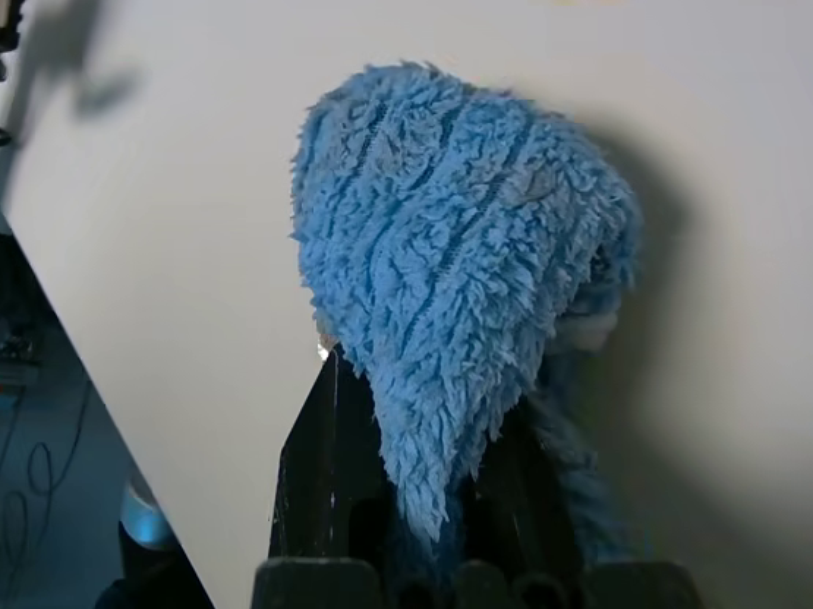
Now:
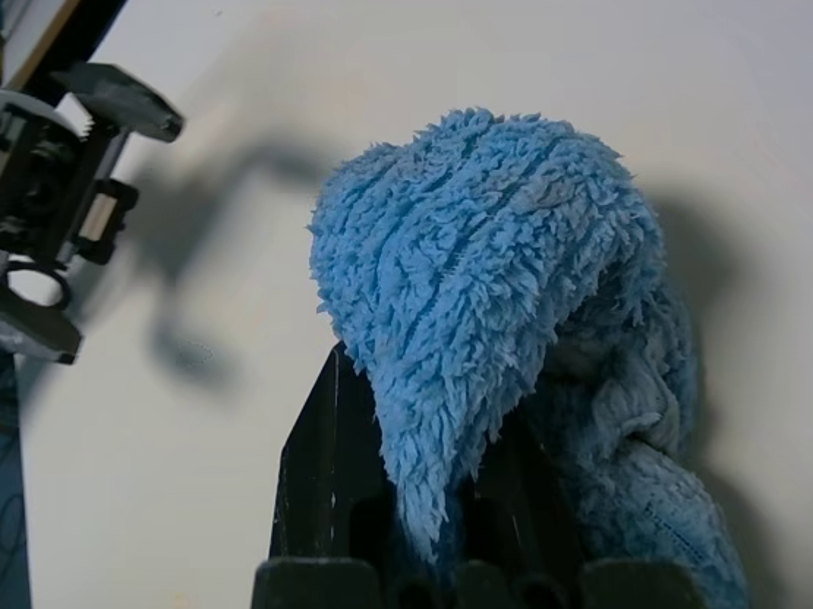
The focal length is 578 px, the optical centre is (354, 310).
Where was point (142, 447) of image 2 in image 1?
[84, 182]
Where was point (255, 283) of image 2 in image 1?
[133, 25]
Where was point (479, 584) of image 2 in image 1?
on the gripper
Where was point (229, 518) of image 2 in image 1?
[146, 169]
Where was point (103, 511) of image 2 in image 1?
[68, 240]
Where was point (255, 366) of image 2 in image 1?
[144, 73]
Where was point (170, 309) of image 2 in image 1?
[82, 87]
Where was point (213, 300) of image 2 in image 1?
[109, 58]
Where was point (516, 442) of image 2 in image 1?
on the gripper
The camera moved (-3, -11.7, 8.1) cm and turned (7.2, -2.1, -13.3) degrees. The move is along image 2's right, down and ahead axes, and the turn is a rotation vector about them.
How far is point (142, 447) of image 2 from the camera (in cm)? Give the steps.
Match in image 1: (84, 182)
Lens distortion: small
With the camera's turn undone = (84, 182) rotated by (-7.2, 2.1, 13.3) degrees = (142, 204)
Parallax in y = 204 − 447 = -243 px
Pixels from centre = 204 − 310 = -106 px
Depth = (focal length × move down − pixels from centre × move ahead) ÷ parallax = (578 × (-11.7) − (-106) × 8.1) ÷ (-243) = (-6762.6 − (-858.6)) ÷ (-243) = -5904 ÷ (-243) = 24.3 cm
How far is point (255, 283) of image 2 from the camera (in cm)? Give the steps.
Match in image 1: (133, 25)
Lens distortion: small
With the camera's turn undone = (133, 25) rotated by (-7.2, 2.1, 13.3) degrees = (227, 75)
Parallax in y = 75 − 283 = -208 px
Pixels from centre = 75 − 310 = -235 px
Depth = (focal length × move down − pixels from centre × move ahead) ÷ parallax = (578 × (-11.7) − (-235) × 8.1) ÷ (-208) = (-6762.6 − (-1903.5)) ÷ (-208) = -4859.1 ÷ (-208) = 23.4 cm
